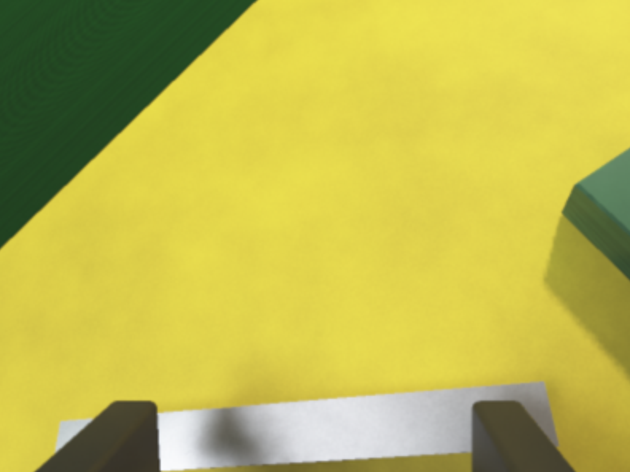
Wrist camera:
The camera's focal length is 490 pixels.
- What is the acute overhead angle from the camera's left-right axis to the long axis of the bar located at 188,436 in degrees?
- Approximately 2°
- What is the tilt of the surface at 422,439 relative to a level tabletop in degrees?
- Approximately 0°
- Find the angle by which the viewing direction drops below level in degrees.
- Approximately 62°
